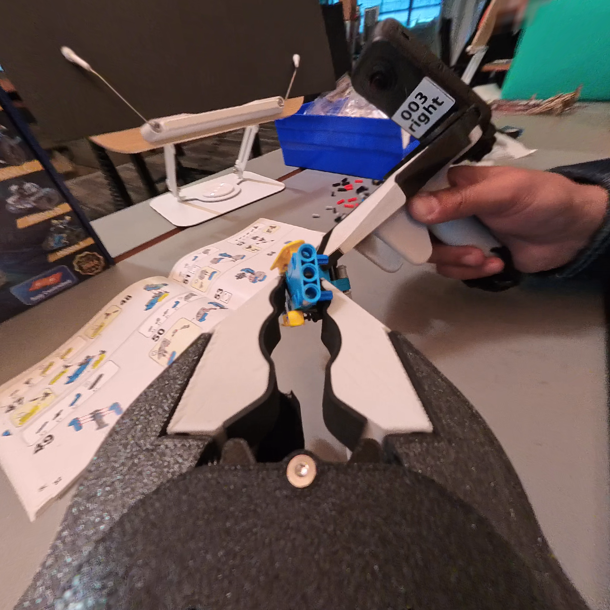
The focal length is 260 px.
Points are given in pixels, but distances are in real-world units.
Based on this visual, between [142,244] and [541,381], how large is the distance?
485 mm

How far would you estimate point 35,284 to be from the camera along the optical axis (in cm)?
28.6

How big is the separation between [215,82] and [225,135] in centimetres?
425.9

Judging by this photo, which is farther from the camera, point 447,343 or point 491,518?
point 447,343

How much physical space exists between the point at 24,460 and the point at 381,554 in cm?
25.2

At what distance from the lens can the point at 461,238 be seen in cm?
20.0

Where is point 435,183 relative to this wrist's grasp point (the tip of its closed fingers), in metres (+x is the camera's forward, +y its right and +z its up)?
(0.022, 0.089, 0.068)

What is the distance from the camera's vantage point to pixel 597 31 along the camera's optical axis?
80.5 centimetres

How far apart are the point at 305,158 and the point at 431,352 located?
513 mm

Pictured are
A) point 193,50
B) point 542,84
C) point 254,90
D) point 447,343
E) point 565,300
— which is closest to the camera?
point 447,343

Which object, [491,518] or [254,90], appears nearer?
[491,518]

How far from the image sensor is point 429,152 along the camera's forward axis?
5.91 inches

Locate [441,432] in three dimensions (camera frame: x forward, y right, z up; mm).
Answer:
(63, 33, -31)

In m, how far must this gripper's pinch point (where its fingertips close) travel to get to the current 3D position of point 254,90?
0.384

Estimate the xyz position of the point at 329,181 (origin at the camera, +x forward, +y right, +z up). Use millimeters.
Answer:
(516, 50, 249)

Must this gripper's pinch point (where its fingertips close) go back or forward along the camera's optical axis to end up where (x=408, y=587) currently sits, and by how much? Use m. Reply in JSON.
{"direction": "back", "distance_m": 0.114}

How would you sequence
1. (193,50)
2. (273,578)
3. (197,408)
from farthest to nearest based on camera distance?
(193,50) → (197,408) → (273,578)

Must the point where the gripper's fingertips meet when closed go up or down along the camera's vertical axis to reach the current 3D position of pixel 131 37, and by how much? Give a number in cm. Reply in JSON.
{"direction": "up", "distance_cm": 28.8}

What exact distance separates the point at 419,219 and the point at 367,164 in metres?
0.391

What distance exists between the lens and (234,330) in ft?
0.311

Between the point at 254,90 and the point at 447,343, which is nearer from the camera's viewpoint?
the point at 447,343

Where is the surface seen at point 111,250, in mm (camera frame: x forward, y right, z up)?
(373, -282, 79)

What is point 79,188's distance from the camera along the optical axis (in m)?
2.669

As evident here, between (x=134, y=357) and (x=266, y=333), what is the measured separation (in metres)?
0.186

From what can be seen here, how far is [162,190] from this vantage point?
2275 mm

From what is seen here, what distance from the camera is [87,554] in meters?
0.044

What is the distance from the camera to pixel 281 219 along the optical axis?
411mm
